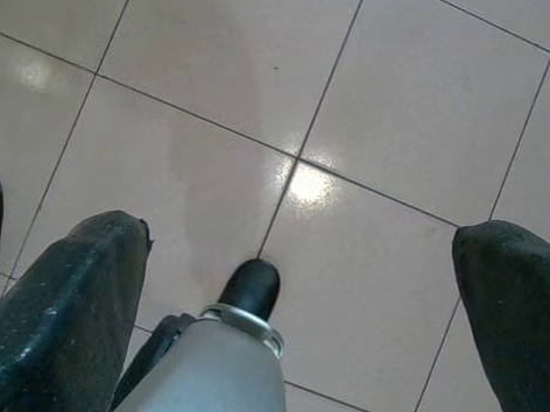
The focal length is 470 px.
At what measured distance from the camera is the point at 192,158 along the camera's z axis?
0.646m

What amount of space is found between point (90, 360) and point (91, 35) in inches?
25.87

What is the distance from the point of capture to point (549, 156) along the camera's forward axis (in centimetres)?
72.1

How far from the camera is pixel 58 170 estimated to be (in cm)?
62.4

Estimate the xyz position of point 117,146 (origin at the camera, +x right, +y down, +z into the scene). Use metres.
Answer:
(-0.212, -0.081, 0.634)

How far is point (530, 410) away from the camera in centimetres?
7.4

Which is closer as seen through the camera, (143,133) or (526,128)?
(143,133)

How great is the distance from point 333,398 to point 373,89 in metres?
0.440

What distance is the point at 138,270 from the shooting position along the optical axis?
3.67 inches

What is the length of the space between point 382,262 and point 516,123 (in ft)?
0.962

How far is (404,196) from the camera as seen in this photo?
2.245 feet

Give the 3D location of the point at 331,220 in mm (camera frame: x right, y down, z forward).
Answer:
(78, 20, 662)

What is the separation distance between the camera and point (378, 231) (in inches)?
26.41

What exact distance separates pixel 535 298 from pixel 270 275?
1.839 feet

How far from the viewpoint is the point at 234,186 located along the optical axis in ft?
2.135

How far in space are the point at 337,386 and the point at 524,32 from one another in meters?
0.592

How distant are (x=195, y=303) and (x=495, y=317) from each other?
1.885 ft

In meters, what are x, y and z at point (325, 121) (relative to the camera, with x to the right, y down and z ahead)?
(0.071, -0.119, 0.675)

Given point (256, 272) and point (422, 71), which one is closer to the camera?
point (256, 272)

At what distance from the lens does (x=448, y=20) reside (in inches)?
27.88
